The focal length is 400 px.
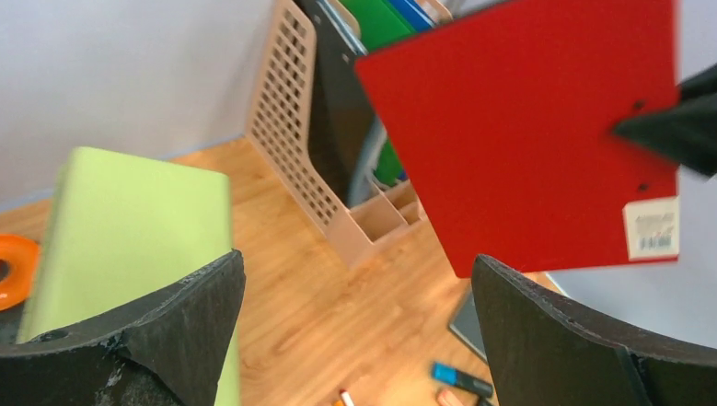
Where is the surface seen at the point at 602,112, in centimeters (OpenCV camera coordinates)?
(19.5, -7.2, 31.6)

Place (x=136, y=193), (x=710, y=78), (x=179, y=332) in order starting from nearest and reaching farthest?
(x=179, y=332), (x=710, y=78), (x=136, y=193)

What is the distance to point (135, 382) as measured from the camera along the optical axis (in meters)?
0.075

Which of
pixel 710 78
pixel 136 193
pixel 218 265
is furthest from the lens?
pixel 136 193

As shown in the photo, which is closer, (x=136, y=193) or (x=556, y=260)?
(x=136, y=193)

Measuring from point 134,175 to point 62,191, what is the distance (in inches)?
2.31

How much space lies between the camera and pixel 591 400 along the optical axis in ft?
0.237

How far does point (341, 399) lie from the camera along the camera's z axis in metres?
0.519

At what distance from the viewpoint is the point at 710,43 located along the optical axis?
594mm

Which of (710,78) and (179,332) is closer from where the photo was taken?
(179,332)

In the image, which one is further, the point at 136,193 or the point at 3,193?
the point at 3,193

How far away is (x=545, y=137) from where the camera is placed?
1.125 ft

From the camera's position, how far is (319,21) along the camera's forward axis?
0.499 m

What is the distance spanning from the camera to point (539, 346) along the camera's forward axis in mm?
93

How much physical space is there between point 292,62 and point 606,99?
40.2 cm

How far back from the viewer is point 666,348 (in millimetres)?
65

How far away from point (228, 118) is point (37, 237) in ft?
1.032

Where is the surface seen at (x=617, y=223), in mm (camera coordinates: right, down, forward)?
(249, 20, 378)

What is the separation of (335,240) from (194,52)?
1.106 feet

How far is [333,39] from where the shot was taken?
0.484 meters

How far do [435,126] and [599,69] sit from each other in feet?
0.440

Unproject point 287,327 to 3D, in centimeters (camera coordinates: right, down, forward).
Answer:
(-9.9, 17.4, 55.3)

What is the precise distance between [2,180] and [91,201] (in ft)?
0.766
